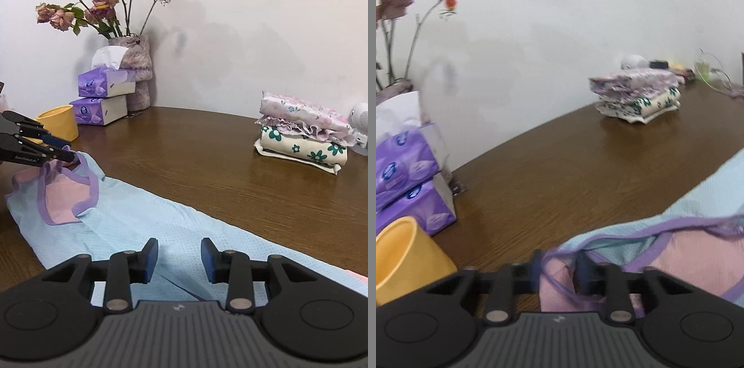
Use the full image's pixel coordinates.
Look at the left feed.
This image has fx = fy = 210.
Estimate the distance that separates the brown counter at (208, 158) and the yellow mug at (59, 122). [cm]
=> About 32.9 centimetres.
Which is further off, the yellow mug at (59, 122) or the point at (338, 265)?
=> The yellow mug at (59, 122).
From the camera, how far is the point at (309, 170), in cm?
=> About 31.6 centimetres.
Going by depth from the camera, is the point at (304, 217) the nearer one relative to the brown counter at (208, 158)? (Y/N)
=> Y.
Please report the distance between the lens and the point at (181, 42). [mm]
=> About 534 millimetres.
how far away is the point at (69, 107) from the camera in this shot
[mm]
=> About 429 millimetres.
